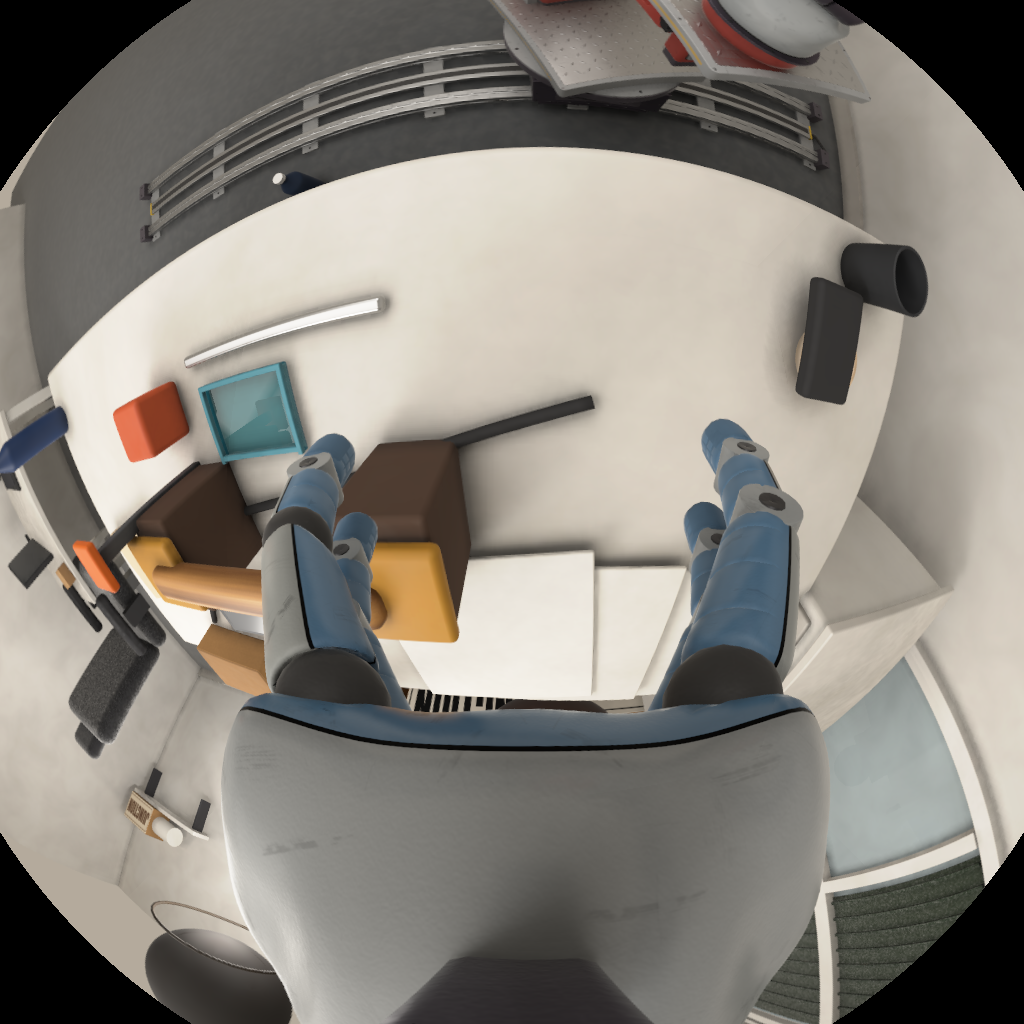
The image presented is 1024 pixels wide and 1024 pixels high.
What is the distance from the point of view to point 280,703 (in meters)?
0.034

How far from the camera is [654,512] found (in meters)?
0.455

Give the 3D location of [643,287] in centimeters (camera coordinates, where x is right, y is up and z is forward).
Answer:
(13.2, 22.6, 30.2)

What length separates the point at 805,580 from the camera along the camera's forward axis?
0.528 metres

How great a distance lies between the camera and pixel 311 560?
2.51 inches

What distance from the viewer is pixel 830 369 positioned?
0.886 feet

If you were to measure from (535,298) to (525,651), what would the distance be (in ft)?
1.745

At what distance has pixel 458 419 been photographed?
15.51 inches

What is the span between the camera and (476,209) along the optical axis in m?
0.264

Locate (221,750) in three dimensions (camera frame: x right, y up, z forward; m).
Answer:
(-2.596, -2.132, 2.007)

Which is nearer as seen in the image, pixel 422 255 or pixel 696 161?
pixel 422 255

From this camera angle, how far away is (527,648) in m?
0.592

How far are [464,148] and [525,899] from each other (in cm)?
125.9

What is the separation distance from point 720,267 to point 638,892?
1.444 ft

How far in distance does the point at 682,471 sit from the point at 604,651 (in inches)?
13.72

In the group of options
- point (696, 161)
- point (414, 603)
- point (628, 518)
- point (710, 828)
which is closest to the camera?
point (710, 828)

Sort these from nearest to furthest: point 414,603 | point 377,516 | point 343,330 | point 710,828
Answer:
point 710,828 < point 377,516 < point 414,603 < point 343,330

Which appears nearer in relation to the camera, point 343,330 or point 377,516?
point 377,516

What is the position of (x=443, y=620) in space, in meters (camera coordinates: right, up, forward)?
(-0.061, -0.097, 0.313)

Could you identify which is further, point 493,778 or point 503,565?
point 503,565

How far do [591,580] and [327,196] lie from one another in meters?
0.576

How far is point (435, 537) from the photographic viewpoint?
0.305 metres

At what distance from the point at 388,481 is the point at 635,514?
12.13 inches
